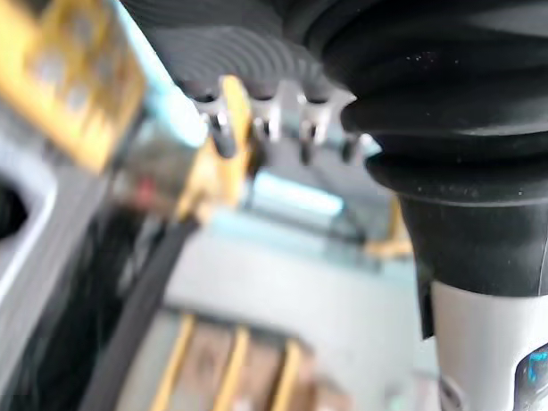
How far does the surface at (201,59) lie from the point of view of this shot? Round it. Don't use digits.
four inches
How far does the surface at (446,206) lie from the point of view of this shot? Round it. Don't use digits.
three inches
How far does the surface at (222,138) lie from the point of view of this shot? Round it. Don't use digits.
six inches
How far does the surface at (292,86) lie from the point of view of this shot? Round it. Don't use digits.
four inches
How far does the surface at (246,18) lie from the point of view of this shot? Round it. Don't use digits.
three inches
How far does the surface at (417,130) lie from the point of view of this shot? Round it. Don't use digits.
two inches
